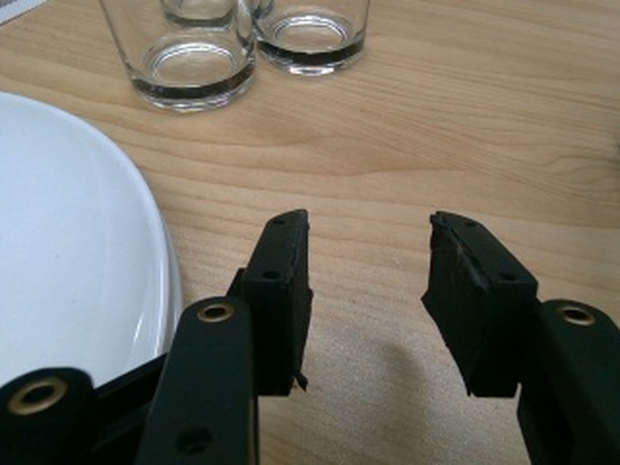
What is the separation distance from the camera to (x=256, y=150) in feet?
0.568

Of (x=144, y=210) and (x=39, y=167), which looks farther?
(x=39, y=167)

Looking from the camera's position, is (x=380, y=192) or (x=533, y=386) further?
(x=380, y=192)

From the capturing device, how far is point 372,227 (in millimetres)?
148

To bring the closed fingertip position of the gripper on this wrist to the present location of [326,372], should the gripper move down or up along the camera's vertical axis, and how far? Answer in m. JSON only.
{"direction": "down", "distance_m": 0.030}

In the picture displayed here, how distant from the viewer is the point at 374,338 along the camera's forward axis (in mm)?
122

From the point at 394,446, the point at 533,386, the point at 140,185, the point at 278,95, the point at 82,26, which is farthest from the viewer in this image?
the point at 82,26

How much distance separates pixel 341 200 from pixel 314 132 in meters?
0.041

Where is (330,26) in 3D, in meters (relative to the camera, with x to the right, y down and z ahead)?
(0.010, -0.094, 0.191)

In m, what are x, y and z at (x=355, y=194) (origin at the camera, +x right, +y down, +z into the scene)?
(0.017, -0.014, 0.158)

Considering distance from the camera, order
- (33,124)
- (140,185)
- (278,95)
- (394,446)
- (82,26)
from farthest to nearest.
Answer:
(82,26) > (278,95) > (33,124) > (140,185) > (394,446)

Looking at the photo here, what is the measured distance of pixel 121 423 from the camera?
6.3 cm

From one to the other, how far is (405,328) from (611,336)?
0.223 ft

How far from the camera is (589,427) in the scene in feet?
0.154

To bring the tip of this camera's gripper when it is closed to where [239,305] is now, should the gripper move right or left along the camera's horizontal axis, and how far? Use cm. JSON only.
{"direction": "left", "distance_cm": 2.8}

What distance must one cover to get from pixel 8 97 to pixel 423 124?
0.518 ft

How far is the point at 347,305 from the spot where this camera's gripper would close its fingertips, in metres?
0.022

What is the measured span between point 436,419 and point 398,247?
5.6 cm

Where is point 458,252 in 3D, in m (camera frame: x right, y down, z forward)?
(0.029, 0.004, 0.081)

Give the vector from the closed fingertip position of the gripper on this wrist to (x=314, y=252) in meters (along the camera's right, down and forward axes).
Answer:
(-0.014, -0.002, 0.029)

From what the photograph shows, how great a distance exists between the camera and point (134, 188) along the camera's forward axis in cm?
12.6

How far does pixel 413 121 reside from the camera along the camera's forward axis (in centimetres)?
18.6

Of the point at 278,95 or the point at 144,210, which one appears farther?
the point at 278,95

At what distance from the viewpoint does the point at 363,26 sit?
0.204 meters

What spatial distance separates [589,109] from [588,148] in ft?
0.103

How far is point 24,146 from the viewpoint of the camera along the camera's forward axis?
14.7 centimetres

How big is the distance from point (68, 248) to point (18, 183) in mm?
36
